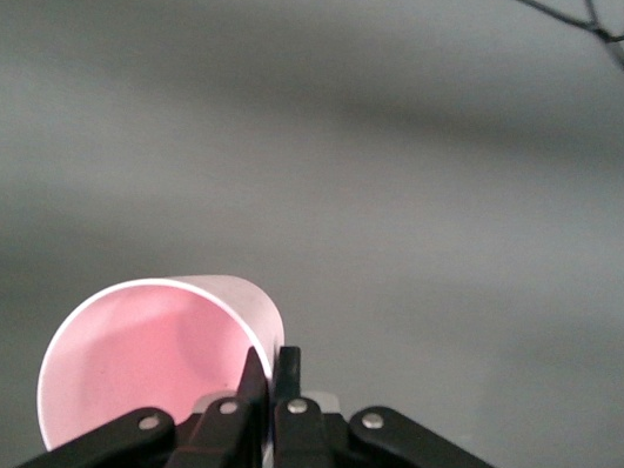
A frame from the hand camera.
camera to the point at (510, 429) longer than camera to the point at (161, 47)? Return JSON.
=> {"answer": true}
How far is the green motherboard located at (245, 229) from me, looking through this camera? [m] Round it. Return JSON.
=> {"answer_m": null}
distance camera the point at (4, 225)
[m] Round it. Return JSON.
=> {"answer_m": 0.45}
Point to the cup, then give the depth in m. Return JSON.
=> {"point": [140, 358], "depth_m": 0.18}
